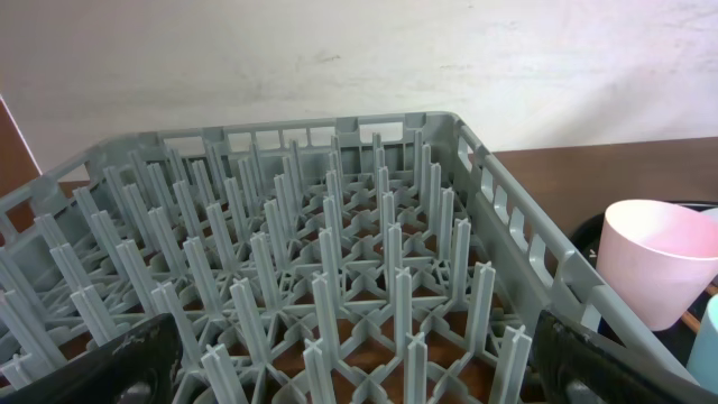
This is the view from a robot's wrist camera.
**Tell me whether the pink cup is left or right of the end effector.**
Right.

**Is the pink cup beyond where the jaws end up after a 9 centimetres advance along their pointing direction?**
Yes.

